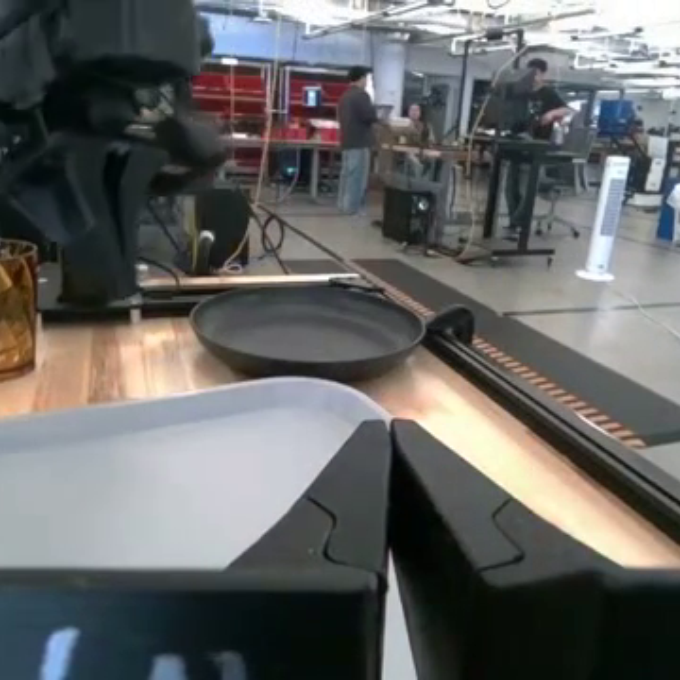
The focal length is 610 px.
What lateral offset do the fingertips have to make up to be aligned with the tray at pixel [142, 484]? Roughly is fine. Answer in a sentence.
The horizontal offset in the image from the tool tip to the tray at pixel [142, 484] is 14cm left.
After going 60cm forward, am I still short of the tray at pixel [142, 484]?
No
